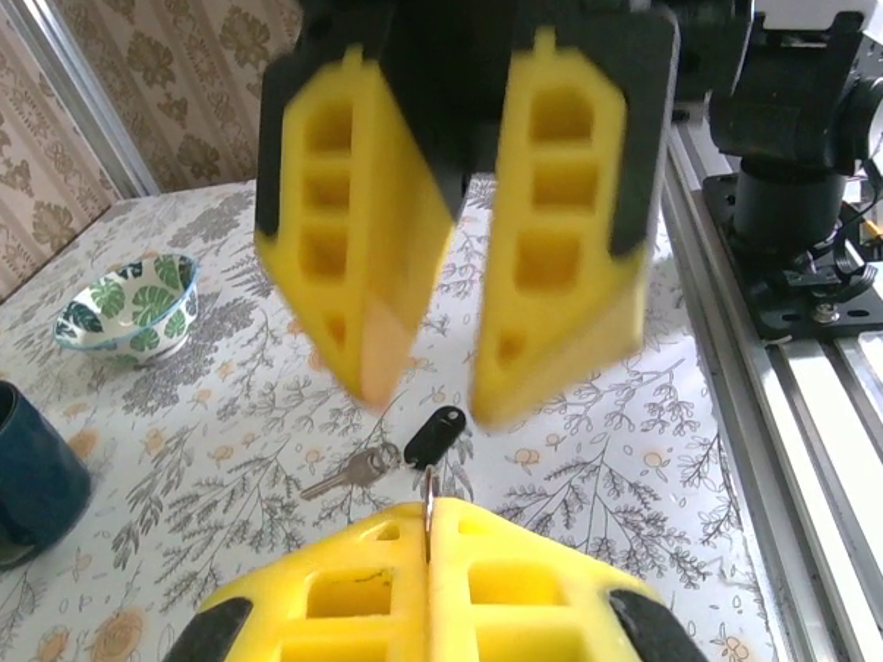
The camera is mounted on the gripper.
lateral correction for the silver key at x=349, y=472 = left
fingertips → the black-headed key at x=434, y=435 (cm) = 25.2
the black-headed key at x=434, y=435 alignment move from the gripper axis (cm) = right 0.6, down 14.0
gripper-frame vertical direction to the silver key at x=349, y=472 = down
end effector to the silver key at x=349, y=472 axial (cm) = 20.2
